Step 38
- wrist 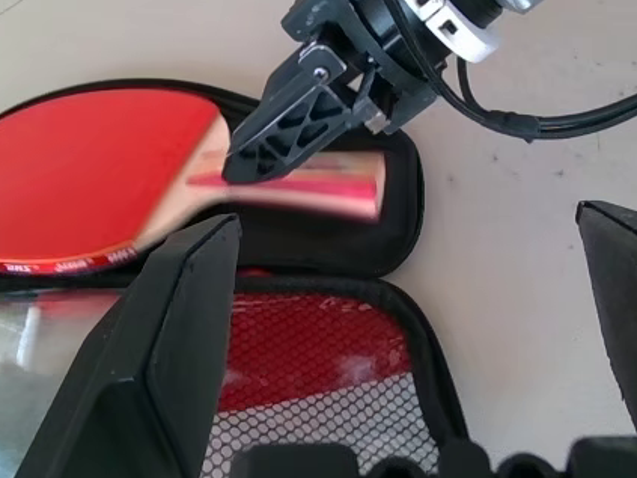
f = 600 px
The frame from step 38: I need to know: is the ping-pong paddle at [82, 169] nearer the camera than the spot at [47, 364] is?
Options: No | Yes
No
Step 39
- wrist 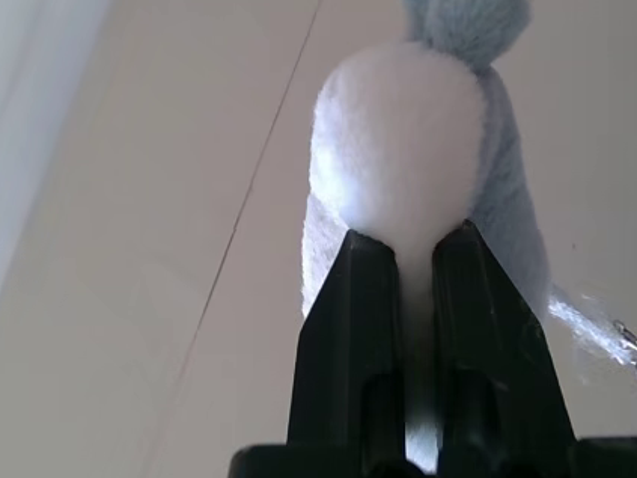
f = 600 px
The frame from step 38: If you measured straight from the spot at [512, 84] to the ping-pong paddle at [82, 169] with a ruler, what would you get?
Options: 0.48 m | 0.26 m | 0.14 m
0.26 m
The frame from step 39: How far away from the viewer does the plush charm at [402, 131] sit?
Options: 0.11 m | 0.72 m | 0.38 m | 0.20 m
0.11 m
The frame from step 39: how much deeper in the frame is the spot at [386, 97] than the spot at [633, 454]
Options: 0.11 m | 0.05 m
0.05 m
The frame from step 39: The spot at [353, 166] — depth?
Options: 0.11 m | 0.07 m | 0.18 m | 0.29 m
0.11 m
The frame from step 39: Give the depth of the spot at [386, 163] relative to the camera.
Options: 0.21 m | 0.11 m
0.11 m
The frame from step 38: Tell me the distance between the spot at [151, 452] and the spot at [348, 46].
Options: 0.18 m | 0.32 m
0.18 m
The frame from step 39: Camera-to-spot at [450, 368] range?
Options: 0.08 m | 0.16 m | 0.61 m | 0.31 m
0.08 m
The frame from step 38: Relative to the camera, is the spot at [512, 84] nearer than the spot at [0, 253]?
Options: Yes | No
No
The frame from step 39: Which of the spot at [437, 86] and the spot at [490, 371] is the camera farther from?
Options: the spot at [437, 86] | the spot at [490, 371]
the spot at [437, 86]
